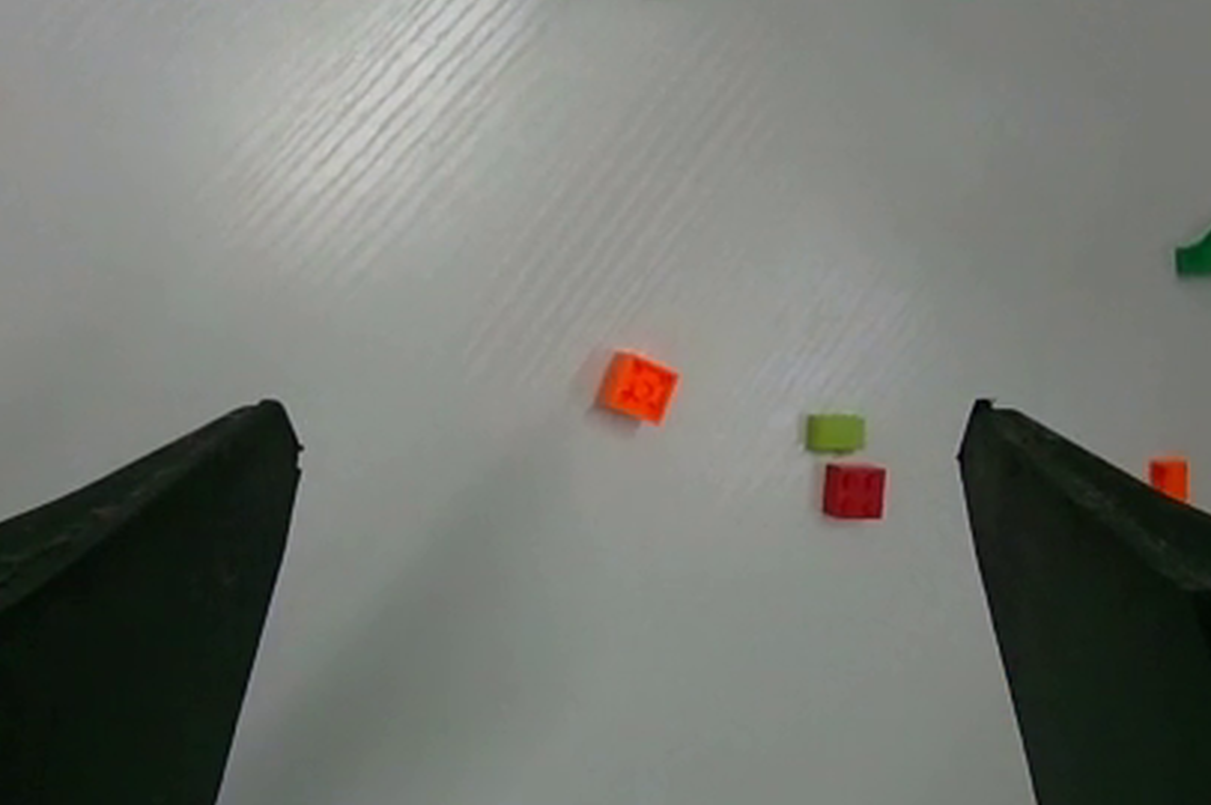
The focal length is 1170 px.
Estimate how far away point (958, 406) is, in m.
0.38
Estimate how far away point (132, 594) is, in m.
0.11
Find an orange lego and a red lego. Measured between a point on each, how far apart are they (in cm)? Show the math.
Orange lego: pixel (639, 383), depth: about 33.0 cm
Red lego: pixel (854, 490), depth: about 36.0 cm
Offset in the image plane: about 7.4 cm
Depth offset = 36.0 - 33.0 = 3.0 cm
Straight-line distance = sqrt(offset in the image plane^2 + depth offset^2) = sqrt(7.4^2 + 3.0^2) = 8.0 cm
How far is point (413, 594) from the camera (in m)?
0.32
